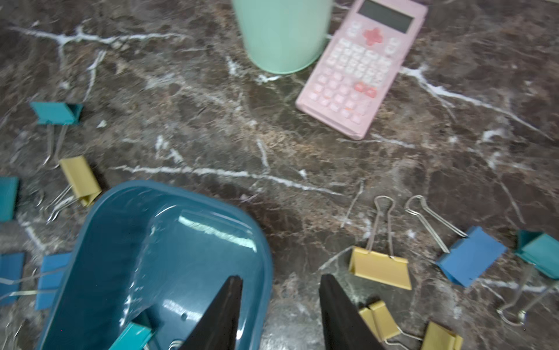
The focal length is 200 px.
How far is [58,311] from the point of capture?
0.505 ft

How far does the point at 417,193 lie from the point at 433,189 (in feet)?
0.056

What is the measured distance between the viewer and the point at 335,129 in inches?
8.81

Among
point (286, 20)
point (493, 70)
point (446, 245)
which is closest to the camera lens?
point (286, 20)

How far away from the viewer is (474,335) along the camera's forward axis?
0.185m

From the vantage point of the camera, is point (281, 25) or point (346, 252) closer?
point (281, 25)

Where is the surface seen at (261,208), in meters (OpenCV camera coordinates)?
(-0.017, 0.034, 0.218)

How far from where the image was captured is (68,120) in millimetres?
246

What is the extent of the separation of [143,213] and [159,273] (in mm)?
64

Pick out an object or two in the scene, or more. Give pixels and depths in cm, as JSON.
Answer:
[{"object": "pink calculator", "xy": [362, 69], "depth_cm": 21.4}]

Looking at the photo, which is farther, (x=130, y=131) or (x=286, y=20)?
(x=130, y=131)

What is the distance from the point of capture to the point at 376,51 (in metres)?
0.216

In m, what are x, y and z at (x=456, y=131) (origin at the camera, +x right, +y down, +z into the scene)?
(0.196, -0.045, 0.213)

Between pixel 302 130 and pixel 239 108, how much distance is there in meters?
0.082

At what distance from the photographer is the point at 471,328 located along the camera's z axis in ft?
0.611

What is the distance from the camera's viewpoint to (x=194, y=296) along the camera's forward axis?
0.207 metres

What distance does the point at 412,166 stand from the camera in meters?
0.211

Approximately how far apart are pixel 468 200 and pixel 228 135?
0.267m
